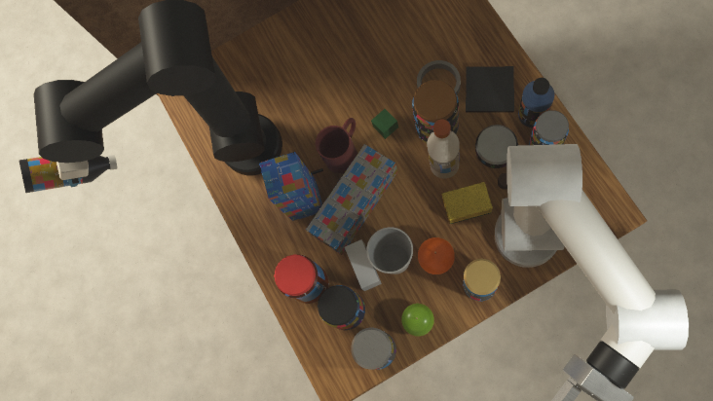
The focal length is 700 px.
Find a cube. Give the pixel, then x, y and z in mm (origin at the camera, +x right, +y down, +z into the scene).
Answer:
[385, 124], at (59, -157, 1446)

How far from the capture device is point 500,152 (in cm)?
140.2

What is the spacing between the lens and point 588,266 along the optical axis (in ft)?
3.627

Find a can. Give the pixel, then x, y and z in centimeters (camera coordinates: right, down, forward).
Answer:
[373, 348], at (3.1, 26.8, 127.3)

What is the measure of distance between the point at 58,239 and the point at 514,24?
1.668 m

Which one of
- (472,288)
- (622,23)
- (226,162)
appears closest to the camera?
(472,288)

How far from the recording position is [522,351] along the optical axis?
207.0 centimetres

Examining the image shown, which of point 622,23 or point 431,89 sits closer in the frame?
point 431,89

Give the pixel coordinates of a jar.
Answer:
[434, 107]

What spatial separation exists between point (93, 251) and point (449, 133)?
1.527m

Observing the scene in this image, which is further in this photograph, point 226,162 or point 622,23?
point 622,23

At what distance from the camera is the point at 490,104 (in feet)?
4.777

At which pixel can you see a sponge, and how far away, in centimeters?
[467,202], 138.3 centimeters

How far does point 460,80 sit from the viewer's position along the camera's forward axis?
4.794ft

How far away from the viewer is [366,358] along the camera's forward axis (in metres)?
1.271

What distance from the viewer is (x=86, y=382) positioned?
88.02 inches

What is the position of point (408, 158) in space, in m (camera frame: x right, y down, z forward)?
(0.109, -0.088, 1.462)

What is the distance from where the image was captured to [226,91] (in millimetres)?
1201

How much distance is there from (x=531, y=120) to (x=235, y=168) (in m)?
0.615

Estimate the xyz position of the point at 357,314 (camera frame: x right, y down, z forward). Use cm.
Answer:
(0.3, 21.3, 131.4)

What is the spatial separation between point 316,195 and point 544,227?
1.492 feet
